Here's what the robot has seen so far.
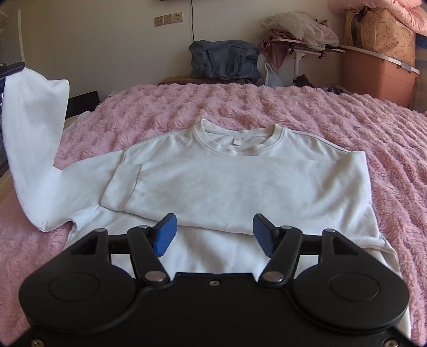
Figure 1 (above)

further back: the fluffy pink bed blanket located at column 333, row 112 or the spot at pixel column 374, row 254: The fluffy pink bed blanket located at column 333, row 112.
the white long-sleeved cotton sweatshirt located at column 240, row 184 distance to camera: 12.0in.
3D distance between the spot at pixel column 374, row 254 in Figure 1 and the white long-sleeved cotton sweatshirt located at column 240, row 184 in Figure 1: 9.0in.
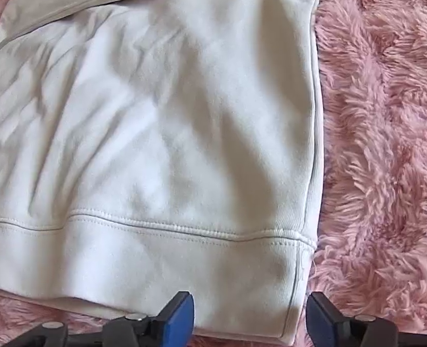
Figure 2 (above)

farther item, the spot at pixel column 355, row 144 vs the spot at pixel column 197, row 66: The spot at pixel column 197, row 66.
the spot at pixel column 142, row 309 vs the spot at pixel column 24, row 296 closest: The spot at pixel column 142, row 309.
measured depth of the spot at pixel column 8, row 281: 8.8in.
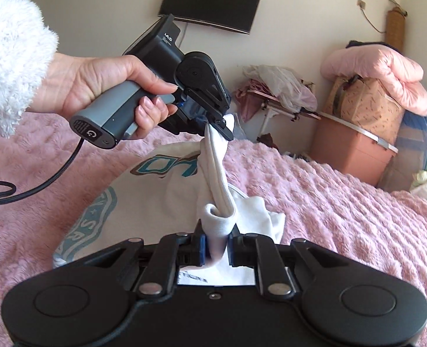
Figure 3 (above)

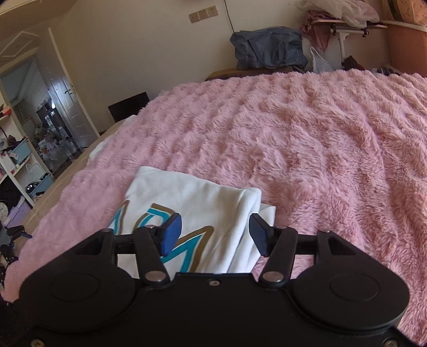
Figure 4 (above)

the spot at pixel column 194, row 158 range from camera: 15.7in.
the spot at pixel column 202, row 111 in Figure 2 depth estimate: 9.7in.
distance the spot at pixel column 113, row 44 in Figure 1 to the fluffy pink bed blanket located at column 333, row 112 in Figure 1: 78.2in.
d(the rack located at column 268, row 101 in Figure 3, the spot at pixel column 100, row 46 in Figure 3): 62.5in.
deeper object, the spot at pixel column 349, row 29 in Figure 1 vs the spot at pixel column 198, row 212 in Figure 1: The spot at pixel column 349, row 29 in Figure 1.
